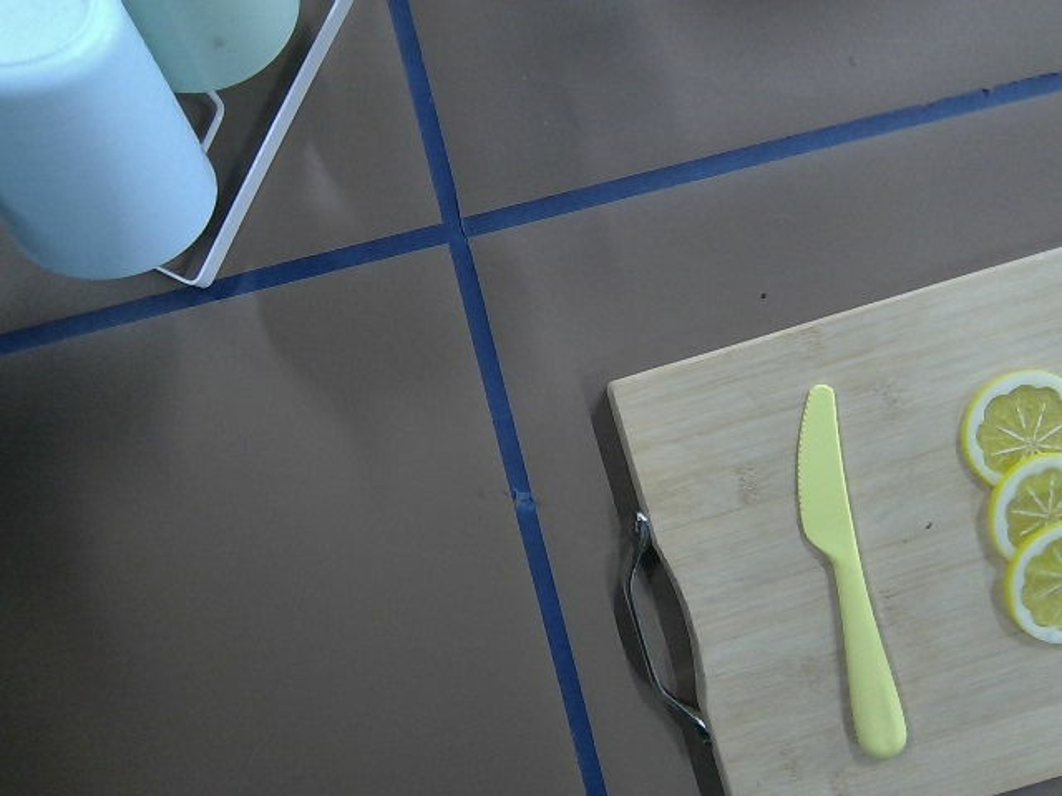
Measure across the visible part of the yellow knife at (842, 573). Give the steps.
True size ≈ 16.9 cm
Edges: (805, 403), (882, 756)
Size in pixels = √((882 - 805)² + (756 - 403)²) = 361 px
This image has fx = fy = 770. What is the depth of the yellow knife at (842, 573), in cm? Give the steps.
Depth = focal length · true size / size in pixels = 770 · 16.9 / 361 = 36.0 cm
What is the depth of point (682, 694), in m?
0.37
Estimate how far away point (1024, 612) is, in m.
0.36
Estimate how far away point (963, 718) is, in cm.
36.3
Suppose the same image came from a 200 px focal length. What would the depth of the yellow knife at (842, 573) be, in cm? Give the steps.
Depth = focal length · true size / size in pixels = 200 · 16.9 / 361 = 9.4 cm
